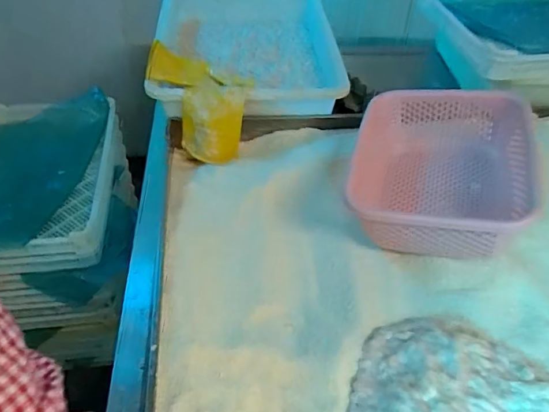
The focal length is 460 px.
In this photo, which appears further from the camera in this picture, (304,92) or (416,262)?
(304,92)

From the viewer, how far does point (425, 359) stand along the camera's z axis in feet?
1.648

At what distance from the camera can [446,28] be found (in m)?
0.980

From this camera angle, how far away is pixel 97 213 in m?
1.014

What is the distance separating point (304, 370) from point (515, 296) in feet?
0.947

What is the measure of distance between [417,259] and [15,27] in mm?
1421

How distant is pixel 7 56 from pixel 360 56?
1.158 meters

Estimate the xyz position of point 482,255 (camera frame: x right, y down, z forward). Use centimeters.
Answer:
(27.3, 6.5, 60.3)

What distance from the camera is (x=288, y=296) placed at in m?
0.620

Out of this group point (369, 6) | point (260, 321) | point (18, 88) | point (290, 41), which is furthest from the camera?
point (18, 88)

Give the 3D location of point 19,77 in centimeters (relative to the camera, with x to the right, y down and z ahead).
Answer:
(-85.7, -43.3, 155.8)

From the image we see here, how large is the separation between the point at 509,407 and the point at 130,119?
1218mm

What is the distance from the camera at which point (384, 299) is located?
60.2 cm

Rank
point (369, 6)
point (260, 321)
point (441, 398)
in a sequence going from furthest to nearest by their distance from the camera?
point (369, 6) > point (260, 321) > point (441, 398)

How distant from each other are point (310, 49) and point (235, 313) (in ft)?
1.716

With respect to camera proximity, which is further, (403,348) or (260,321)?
(260,321)

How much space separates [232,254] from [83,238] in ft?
1.425

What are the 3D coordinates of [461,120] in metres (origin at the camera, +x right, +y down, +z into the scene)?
(0.302, -0.138, 0.745)

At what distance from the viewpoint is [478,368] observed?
0.496 metres

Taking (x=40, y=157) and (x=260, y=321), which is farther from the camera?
(x=40, y=157)

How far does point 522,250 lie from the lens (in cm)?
63.7

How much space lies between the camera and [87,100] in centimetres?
111.8

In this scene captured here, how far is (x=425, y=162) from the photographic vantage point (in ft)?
2.524
